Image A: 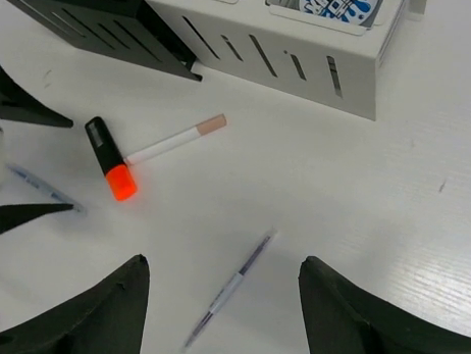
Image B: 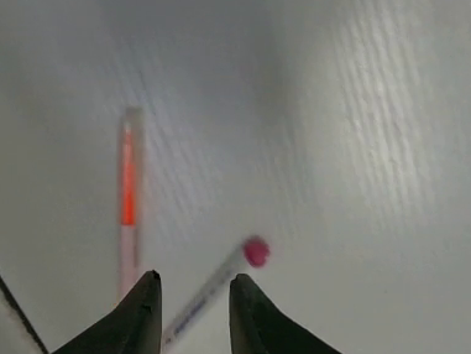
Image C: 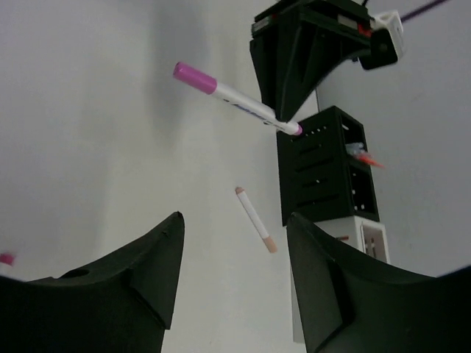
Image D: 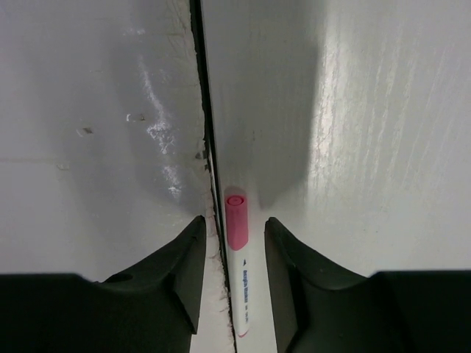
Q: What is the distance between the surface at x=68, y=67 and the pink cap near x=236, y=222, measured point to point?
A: About 10.9 cm
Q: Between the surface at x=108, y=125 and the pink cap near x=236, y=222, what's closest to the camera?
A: The surface at x=108, y=125
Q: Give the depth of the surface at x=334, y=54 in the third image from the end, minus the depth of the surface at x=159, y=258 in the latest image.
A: 9.9 cm
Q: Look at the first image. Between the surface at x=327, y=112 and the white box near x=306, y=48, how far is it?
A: About 11.5 cm
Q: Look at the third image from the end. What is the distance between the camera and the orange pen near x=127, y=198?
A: About 22.7 cm
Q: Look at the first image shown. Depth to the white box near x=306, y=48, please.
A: About 28.4 cm
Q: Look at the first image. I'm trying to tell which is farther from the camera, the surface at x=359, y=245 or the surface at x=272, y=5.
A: The surface at x=359, y=245
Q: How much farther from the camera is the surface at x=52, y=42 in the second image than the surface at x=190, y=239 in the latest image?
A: 9.2 cm
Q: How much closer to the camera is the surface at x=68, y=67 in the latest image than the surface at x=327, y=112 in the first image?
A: 26.7 cm
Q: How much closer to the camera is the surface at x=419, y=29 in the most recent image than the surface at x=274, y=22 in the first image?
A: 17.4 cm
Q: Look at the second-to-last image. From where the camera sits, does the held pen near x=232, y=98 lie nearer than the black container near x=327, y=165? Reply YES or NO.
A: YES
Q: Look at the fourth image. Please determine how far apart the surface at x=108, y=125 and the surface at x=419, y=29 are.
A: About 13.5 cm
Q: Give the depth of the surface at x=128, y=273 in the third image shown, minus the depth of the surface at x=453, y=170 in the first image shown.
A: -26.6 cm
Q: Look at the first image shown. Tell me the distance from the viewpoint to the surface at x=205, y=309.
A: About 39.1 cm
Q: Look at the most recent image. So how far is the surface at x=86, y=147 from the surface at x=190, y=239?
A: About 7.8 cm
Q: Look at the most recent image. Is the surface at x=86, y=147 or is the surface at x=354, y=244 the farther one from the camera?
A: The surface at x=354, y=244
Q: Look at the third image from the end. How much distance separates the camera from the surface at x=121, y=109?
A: About 20.9 cm
